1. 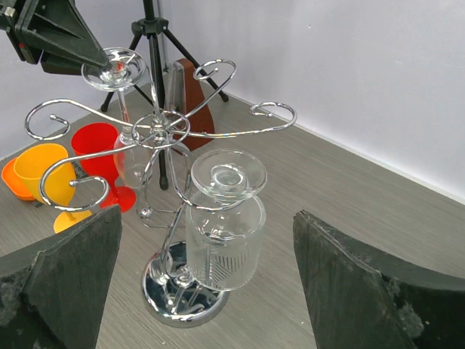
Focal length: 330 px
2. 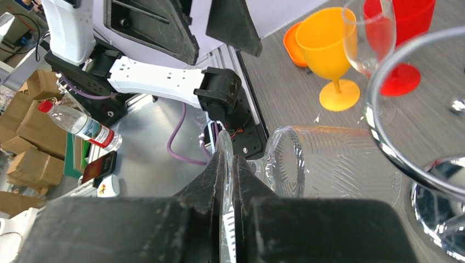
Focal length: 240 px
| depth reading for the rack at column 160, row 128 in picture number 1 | 30.3 centimetres |
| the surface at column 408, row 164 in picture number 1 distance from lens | 74.1 centimetres |
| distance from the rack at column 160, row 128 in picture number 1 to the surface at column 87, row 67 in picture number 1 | 12.0 centimetres |
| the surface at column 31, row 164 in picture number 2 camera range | 221.2 centimetres |
